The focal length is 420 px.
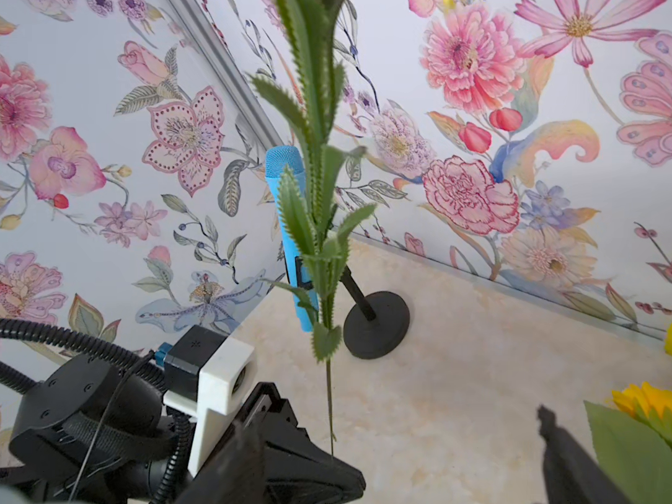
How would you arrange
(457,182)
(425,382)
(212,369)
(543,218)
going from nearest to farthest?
1. (212,369)
2. (543,218)
3. (457,182)
4. (425,382)

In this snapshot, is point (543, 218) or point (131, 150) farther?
point (131, 150)

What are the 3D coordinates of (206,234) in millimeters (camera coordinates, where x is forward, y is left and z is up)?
(845, 239, 36)

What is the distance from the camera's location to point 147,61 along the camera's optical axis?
28.36 inches

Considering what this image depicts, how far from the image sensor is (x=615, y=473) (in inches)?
13.29

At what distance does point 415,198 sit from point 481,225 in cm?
12.0

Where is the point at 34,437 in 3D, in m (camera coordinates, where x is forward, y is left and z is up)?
(0.305, 0.186, -0.108)

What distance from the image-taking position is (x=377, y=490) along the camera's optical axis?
1.686ft

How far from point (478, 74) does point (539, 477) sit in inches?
15.73

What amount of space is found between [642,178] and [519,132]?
12.3 cm

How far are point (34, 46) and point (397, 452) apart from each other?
2.353 feet

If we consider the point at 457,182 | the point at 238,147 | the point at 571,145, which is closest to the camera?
the point at 571,145

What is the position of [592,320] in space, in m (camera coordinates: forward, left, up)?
(0.510, -0.340, -0.084)

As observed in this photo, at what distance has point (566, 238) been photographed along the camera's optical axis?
0.458m

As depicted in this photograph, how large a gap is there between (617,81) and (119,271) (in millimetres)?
769

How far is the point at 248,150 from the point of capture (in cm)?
85.5

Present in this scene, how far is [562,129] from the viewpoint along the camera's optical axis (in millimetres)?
367

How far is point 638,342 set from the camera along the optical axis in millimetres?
456

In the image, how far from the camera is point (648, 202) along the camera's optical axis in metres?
0.351

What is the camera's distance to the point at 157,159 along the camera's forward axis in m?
0.764

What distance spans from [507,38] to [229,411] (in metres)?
0.353

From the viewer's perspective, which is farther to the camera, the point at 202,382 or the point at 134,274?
the point at 134,274

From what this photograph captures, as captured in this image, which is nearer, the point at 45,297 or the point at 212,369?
the point at 212,369
